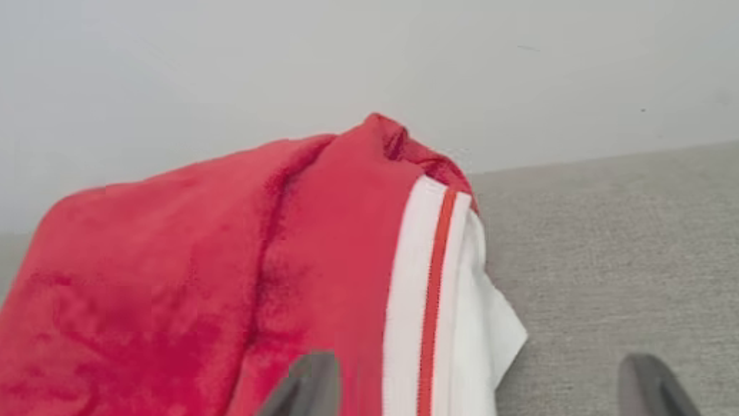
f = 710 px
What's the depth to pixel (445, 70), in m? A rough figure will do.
0.55 m.
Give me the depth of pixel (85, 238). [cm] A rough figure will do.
22 cm.
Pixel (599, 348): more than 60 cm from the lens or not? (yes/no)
No.
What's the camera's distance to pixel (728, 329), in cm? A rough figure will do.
23 cm.
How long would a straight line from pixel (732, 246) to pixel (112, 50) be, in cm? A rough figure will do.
50 cm.
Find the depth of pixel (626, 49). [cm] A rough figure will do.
52 cm.
